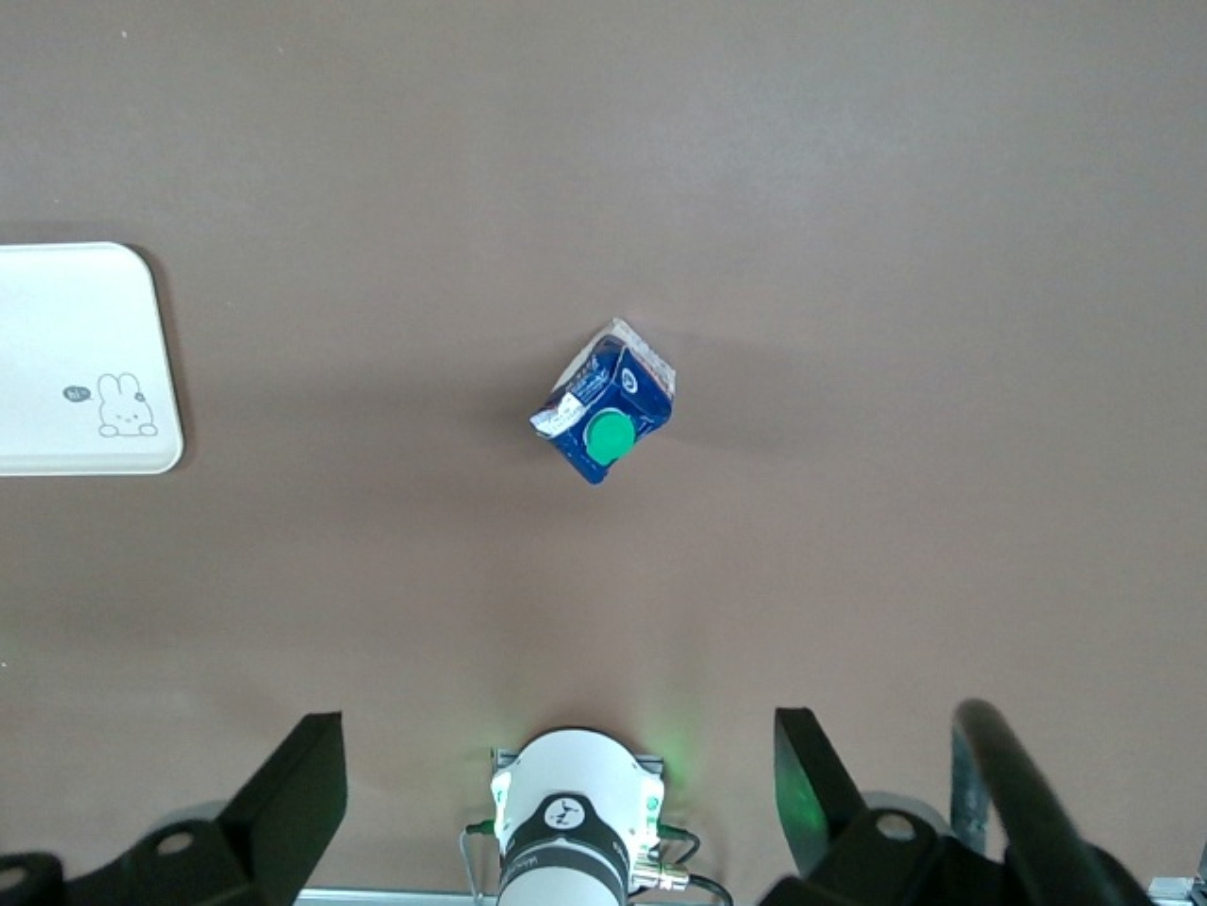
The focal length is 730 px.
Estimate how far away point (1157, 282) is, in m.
0.627
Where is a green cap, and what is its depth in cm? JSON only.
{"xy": [610, 435], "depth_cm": 49.1}
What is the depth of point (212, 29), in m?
0.614
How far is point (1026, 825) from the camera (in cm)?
10.7
